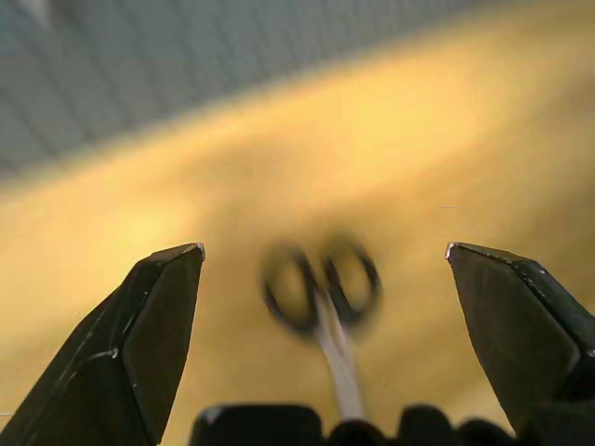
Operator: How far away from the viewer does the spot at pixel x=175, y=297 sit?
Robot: That's 8.2 centimeters.
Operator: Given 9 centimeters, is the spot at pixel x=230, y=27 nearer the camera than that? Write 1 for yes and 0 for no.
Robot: 0
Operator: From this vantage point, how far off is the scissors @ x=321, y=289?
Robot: Approximately 20.7 centimeters.
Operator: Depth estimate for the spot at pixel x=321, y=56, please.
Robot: About 27.0 centimeters.
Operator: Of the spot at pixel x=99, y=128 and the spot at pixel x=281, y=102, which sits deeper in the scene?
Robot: My answer is the spot at pixel x=281, y=102.
